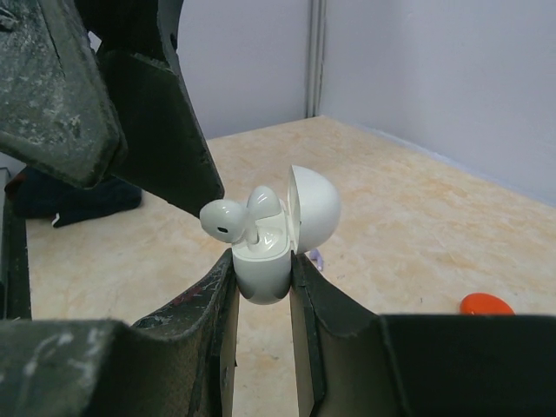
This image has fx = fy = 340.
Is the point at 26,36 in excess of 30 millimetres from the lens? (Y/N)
Y

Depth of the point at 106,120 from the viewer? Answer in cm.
Roughly 6.5 centimetres.

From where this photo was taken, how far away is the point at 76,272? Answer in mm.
Its depth is about 409 millimetres.

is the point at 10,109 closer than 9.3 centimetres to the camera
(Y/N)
Y

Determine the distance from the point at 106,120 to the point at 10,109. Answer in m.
I get 0.019 metres.

